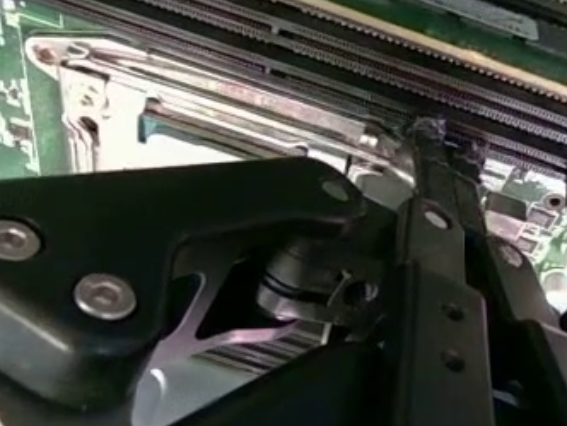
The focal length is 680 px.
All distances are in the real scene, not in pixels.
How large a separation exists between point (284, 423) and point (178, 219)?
3.1 cm

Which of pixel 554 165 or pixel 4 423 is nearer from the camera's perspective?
pixel 4 423

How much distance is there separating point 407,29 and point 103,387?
0.065 meters

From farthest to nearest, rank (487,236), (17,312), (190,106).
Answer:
1. (190,106)
2. (487,236)
3. (17,312)

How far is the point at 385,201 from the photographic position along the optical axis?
0.417 feet

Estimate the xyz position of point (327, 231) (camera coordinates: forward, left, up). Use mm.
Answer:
(109, -7, -3)

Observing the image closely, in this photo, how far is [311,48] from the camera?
0.475ft

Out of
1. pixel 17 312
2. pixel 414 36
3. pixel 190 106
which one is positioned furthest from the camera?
pixel 190 106

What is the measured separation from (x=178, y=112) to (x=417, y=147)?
5.8 centimetres

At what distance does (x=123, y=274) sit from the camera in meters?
0.079

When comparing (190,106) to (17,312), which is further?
(190,106)

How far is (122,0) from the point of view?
0.151 meters

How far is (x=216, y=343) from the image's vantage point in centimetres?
10.4

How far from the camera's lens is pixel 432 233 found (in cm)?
11.3

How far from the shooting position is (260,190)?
0.105m

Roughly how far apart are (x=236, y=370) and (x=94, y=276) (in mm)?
174

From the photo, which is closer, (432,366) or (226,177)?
(432,366)

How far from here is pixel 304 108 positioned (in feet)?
0.513

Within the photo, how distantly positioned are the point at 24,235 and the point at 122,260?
1.1 centimetres

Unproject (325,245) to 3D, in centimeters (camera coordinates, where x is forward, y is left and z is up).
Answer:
(10.9, -0.7, -0.5)

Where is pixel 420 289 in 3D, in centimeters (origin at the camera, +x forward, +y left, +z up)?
(9.0, -1.9, -1.0)

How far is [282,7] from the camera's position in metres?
0.142

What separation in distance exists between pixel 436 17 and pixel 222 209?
0.045 m
